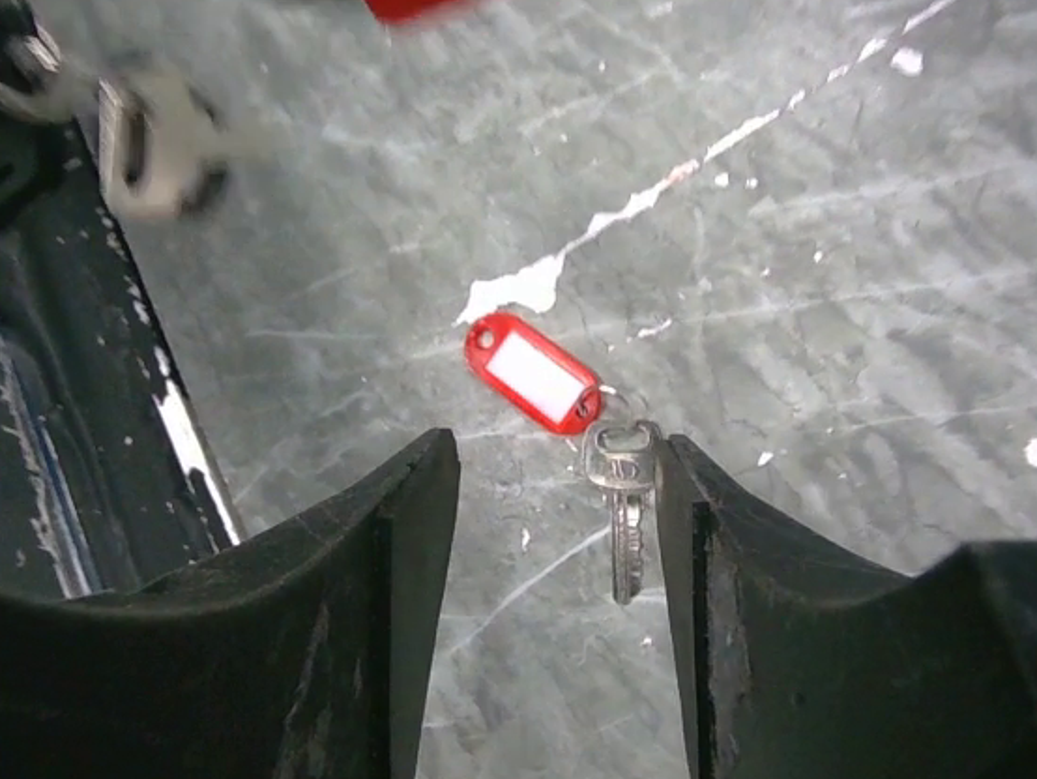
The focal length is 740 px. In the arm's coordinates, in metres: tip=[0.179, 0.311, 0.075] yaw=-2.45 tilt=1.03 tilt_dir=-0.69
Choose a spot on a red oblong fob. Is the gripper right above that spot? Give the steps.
Red oblong fob: pixel (515, 360)
Going straight down, the gripper lands at: (643, 440)
Error right in the image: about -0.038 m
Error up in the image: about 0.023 m
Image right, in the arm's axes = (cos(yaw), sin(yaw)) = (cos(-2.45), sin(-2.45)) = (-0.770, -0.638)
Image up, in the arm's axes = (-sin(yaw), cos(yaw)) = (0.638, -0.770)
Move = error right * image right + error up * image up = -0.038 * (-0.770, -0.638) + 0.023 * (0.638, -0.770) = (0.044, 0.007) m
New position = tip + move = (0.179, 0.311) + (0.044, 0.007) = (0.223, 0.318) m
Length of the move = sqrt(0.044^2 + 0.007^2) = 0.045 m
Lined up (within 0.02 m)? 0.045 >= 0.02, so no
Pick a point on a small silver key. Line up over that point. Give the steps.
Small silver key: pixel (618, 450)
Going straight down, the gripper lands at: (643, 440)
Error right in the image: about -0.007 m
Error up in the image: about -0.003 m
Image right, in the arm's axes = (cos(yaw), sin(yaw)) = (cos(-2.45), sin(-2.45)) = (-0.770, -0.638)
Image up, in the arm's axes = (-sin(yaw), cos(yaw)) = (0.638, -0.770)
Move = error right * image right + error up * image up = -0.007 * (-0.770, -0.638) + (-0.003) * (0.638, -0.770) = (0.003, 0.007) m
New position = tip + move = (0.179, 0.311) + (0.003, 0.007) = (0.182, 0.318) m
Length of the move = sqrt(0.003^2 + 0.007^2) = 0.008 m
Lined up already (within 0.02 m)? 0.008 < 0.02, so yes
